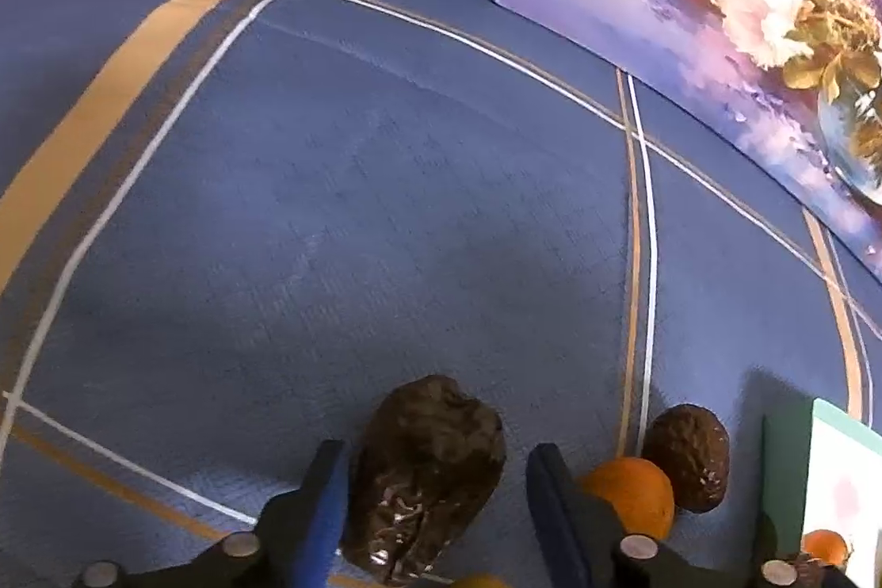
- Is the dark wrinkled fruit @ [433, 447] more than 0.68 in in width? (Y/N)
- Y
